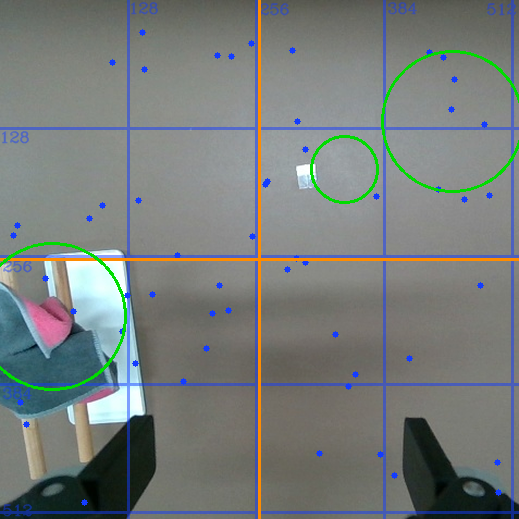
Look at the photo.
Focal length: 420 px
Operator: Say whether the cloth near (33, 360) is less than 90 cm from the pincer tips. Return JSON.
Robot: {"estimate": true}
